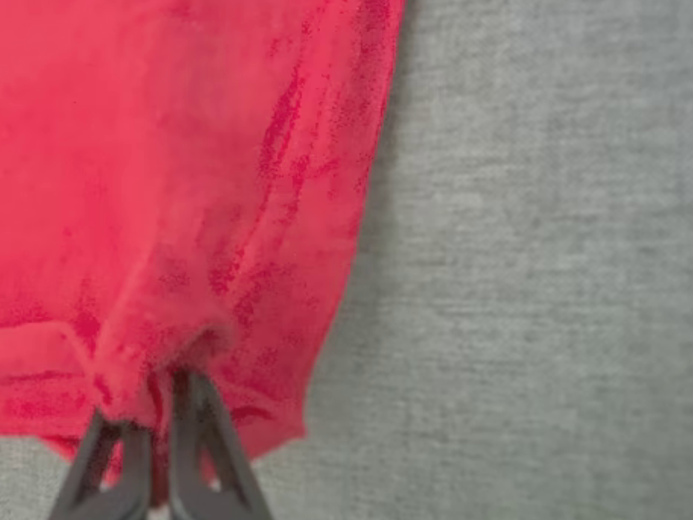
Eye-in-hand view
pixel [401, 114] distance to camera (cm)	15.3
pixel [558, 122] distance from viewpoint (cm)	14.7
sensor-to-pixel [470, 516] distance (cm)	13.8
